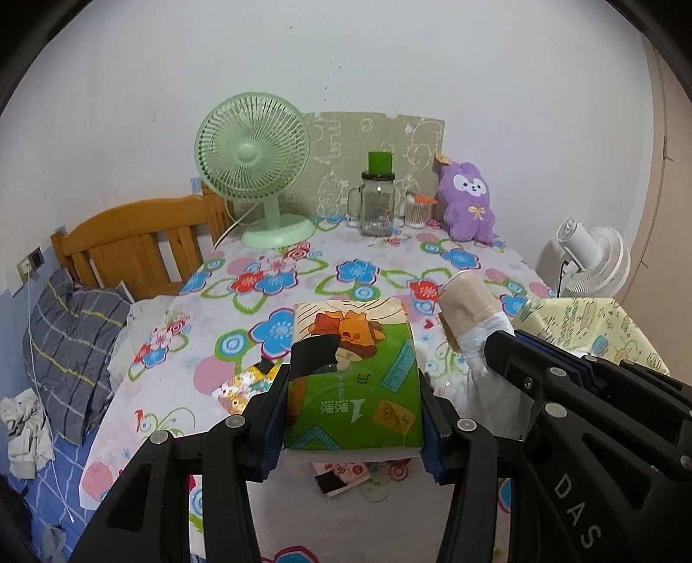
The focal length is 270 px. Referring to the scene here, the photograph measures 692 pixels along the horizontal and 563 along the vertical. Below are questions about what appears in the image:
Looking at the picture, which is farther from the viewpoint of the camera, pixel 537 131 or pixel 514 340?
pixel 537 131

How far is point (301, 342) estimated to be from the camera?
11.2 cm

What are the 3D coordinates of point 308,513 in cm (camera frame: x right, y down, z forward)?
(-3.3, 17.1, 16.5)

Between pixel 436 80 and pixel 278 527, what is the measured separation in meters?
0.848

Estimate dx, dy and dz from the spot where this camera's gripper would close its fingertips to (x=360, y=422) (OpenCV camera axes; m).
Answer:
(0.004, 0.007, -0.044)

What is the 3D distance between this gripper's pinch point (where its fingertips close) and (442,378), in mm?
188

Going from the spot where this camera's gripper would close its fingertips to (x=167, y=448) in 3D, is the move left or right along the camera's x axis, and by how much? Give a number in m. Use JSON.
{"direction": "left", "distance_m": 0.054}

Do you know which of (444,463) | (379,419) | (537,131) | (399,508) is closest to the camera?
(444,463)

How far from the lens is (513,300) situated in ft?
1.290

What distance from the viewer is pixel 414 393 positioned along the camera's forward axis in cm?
9.2

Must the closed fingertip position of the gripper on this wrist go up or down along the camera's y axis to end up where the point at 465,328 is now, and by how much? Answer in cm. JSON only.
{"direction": "up", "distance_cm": 2.2}

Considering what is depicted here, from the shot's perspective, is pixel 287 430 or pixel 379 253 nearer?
pixel 287 430

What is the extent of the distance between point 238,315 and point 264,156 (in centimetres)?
27.3

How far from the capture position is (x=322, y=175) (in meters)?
0.628

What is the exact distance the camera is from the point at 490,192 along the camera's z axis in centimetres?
64.7

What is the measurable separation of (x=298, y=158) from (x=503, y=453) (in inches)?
19.46

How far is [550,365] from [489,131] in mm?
737

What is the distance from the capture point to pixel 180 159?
552mm

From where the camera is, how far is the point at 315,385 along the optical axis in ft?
0.317

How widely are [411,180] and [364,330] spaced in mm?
644

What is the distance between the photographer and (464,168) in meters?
0.581

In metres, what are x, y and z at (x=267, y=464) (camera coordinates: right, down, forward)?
(-0.025, 0.050, 0.069)

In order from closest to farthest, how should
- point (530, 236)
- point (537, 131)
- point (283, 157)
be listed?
point (283, 157) < point (537, 131) < point (530, 236)

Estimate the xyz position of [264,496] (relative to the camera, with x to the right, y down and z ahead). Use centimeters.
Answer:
(-7.2, 16.4, 17.4)

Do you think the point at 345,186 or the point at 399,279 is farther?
the point at 345,186

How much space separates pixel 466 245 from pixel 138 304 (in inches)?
33.69

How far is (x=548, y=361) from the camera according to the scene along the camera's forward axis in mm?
81
